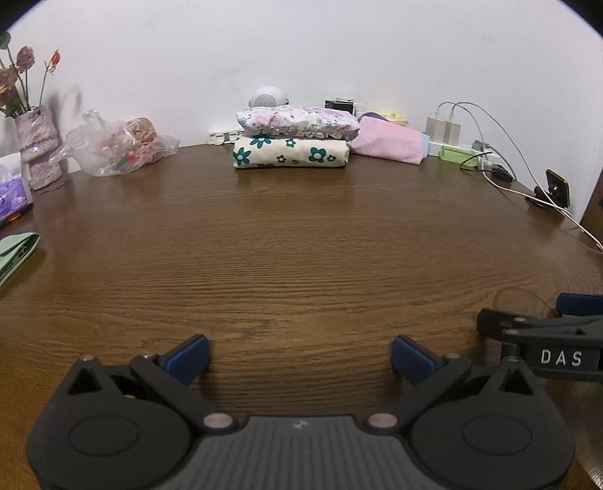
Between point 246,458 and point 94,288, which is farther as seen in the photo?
point 94,288

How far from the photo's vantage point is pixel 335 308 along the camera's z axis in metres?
0.21

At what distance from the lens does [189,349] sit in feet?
0.41

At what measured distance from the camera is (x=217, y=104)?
0.66 metres

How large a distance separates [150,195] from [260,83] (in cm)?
46.9

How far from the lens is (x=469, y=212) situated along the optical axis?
1.177ft

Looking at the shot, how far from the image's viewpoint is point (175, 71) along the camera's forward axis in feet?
1.91

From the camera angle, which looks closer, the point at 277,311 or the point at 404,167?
the point at 277,311

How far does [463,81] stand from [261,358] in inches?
35.49

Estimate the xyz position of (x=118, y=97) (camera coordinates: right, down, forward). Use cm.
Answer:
(-58.5, -55.7, 59.6)

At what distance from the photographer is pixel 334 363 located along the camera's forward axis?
17.2cm

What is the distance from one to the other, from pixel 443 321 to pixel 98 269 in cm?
35.0

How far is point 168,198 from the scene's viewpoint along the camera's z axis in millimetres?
393

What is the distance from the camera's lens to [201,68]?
0.59 m

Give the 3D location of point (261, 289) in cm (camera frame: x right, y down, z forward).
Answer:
(-3.4, 1.4, 22.8)

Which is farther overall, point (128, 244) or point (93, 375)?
point (128, 244)

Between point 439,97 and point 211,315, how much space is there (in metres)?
0.83
